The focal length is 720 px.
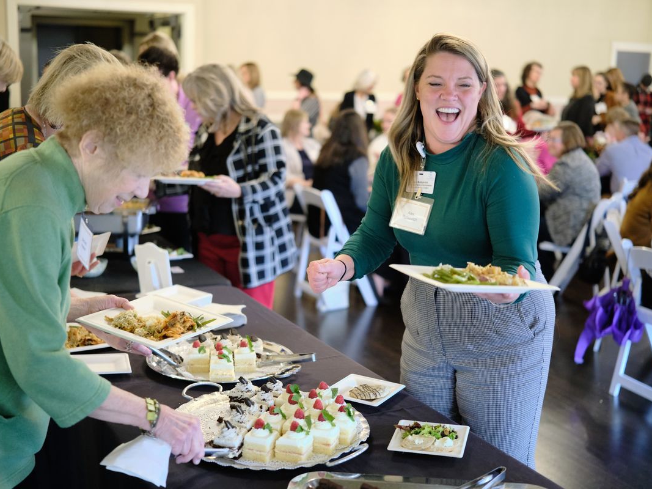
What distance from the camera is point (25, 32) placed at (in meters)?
8.24

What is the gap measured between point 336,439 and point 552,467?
1.73m

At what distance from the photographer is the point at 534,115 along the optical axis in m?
7.37

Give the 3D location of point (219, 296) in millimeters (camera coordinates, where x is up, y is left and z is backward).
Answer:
(-193, 400, -2686)

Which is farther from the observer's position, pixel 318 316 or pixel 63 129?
pixel 318 316

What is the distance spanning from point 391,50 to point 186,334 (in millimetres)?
9395

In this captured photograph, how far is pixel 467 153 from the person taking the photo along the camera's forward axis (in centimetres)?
175

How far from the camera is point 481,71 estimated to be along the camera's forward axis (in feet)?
5.79

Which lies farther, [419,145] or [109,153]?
[419,145]

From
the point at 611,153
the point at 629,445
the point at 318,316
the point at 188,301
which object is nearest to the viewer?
the point at 188,301

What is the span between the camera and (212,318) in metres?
1.96

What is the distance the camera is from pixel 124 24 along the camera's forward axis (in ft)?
34.9

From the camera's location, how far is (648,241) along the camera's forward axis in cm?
418

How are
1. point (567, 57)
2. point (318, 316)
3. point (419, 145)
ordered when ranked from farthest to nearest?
1. point (567, 57)
2. point (318, 316)
3. point (419, 145)

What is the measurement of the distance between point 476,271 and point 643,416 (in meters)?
2.33

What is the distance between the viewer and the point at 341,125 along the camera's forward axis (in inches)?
201

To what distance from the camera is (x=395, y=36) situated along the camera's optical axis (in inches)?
416

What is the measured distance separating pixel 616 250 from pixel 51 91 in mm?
2967

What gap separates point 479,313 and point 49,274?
1.00 meters

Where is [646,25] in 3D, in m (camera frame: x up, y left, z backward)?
(3.88, -5.70, -12.70)

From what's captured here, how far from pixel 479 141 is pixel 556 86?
1131cm

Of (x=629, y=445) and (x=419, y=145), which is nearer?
(x=419, y=145)

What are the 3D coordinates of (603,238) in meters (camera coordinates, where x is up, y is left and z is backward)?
(0.04, -1.86, -4.80)
